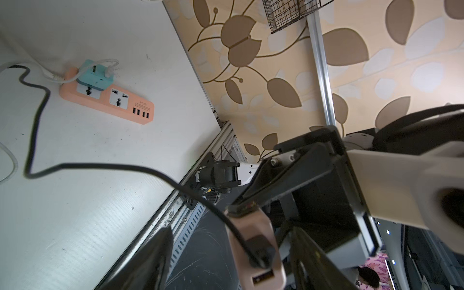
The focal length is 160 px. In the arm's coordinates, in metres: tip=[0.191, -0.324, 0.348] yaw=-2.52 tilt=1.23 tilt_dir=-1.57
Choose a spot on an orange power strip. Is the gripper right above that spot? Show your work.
Orange power strip: at (115, 101)
Going straight down, the gripper lands at: (231, 236)
Error right in the picture ~ 0.013 m, after correcting for the viewing angle (in raw pixels, the point is left of the landing spot)
Error up in the picture ~ 0.214 m
Picture right, in the arm's axes = (cos(yaw), sin(yaw)) = (cos(-2.52), sin(-2.52)) = (-0.813, -0.582)
Picture up, in the arm's axes = (-sin(yaw), cos(yaw)) = (0.582, -0.813)
Move = error right * picture right + error up * picture up = 0.013 * (-0.813, -0.582) + 0.214 * (0.582, -0.813) = (0.114, -0.182) m
New position = tip + move = (0.191, -0.324) + (0.114, -0.182) = (0.305, -0.506) m
Length of the move = sqrt(0.114**2 + (-0.182)**2) = 0.215 m
Lined up (within 0.02 m)? 0.215 >= 0.02, so no
